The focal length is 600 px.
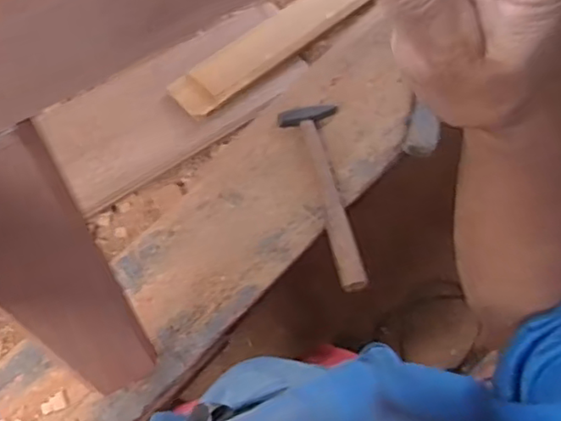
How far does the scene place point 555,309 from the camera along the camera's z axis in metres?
0.391

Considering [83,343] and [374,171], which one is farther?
[374,171]

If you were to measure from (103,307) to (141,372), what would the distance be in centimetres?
23.7

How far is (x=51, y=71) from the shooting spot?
252 mm

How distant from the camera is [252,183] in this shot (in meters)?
0.894

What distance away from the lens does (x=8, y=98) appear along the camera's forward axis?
247mm

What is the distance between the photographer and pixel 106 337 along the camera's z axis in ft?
1.812

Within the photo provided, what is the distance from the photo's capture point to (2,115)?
252 millimetres

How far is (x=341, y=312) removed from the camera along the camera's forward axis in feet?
4.935

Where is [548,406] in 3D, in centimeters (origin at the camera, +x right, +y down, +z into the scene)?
(13.9, 10.5, 35.8)

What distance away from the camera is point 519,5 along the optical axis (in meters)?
0.218

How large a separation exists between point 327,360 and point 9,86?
84.0cm

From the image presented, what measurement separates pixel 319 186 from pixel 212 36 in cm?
39.1

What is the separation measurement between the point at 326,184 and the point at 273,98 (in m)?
0.340

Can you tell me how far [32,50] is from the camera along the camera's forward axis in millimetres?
238

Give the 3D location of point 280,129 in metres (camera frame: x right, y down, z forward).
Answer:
(-0.008, -0.122, 0.911)

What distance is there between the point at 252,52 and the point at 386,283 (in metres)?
0.643

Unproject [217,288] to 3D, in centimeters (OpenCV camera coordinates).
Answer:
(-9.2, 10.5, 81.9)

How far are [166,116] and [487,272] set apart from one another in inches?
30.46
